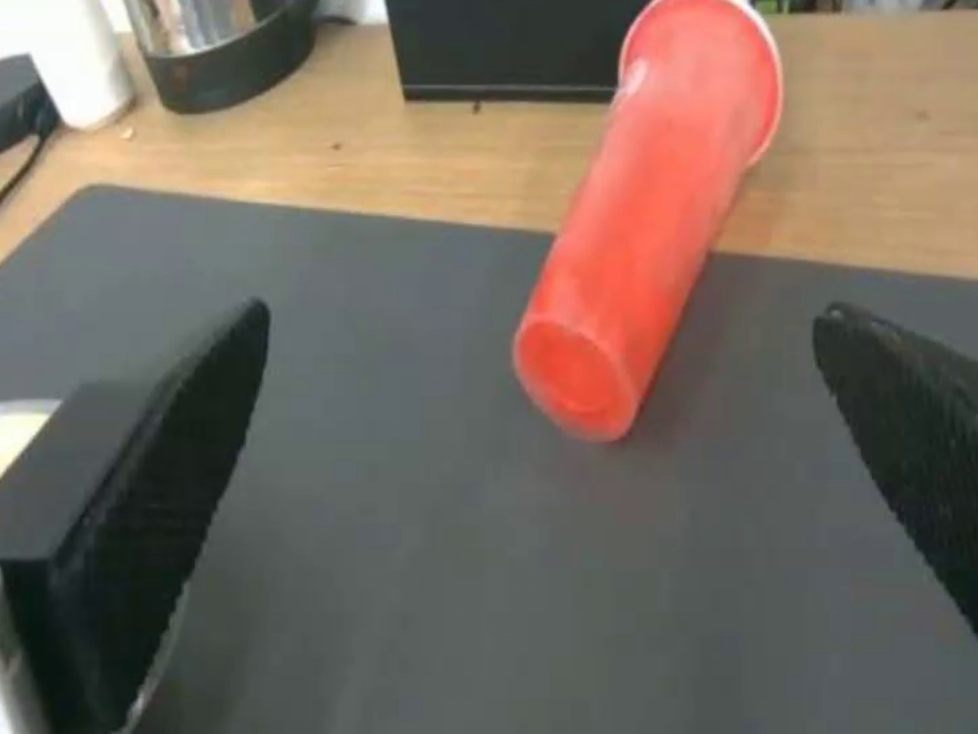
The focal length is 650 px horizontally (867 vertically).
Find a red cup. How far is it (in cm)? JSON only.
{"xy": [697, 104], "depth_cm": 30.9}
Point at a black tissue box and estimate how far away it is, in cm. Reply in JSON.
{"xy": [509, 3], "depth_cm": 45.2}
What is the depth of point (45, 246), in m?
0.482
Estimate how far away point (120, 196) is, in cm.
50.7
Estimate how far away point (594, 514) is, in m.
0.268
